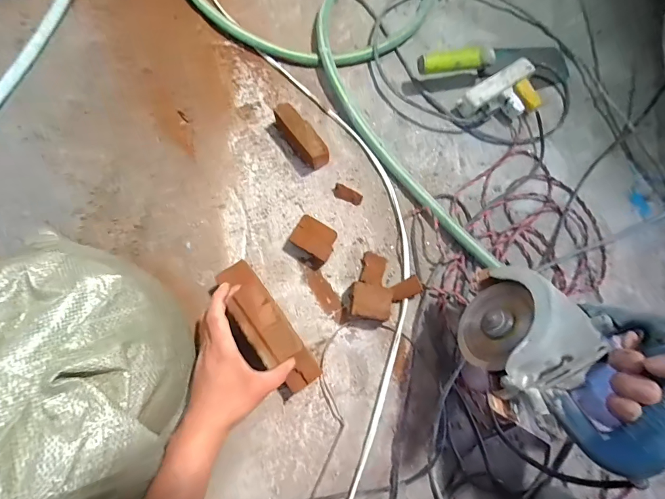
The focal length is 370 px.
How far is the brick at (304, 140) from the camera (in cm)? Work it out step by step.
Edges: (276, 105), (323, 166)
Physical size ~ 11.9 cm
Size in pixels = sqrt((323 - 276)**2 + (166 - 105)**2) = 77 px
Depth = focal length * physical size / size in pixels = 370 * 11.9 / 77 = 57.2 cm
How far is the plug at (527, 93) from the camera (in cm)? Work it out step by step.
Edges: (518, 81), (537, 110)
Physical size ~ 5.2 cm
Size in pixels = sqrt((537 - 518)**2 + (110 - 81)**2) = 35 px
Depth = focal length * physical size / size in pixels = 370 * 5.2 / 35 = 55.0 cm
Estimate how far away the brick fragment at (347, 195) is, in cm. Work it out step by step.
Edges: (333, 187), (361, 201)
Physical size ~ 4.9 cm
Size in pixels = sqrt((361 - 333)**2 + (201 - 187)**2) = 31 px
Depth = focal length * physical size / size in pixels = 370 * 4.9 / 31 = 58.5 cm
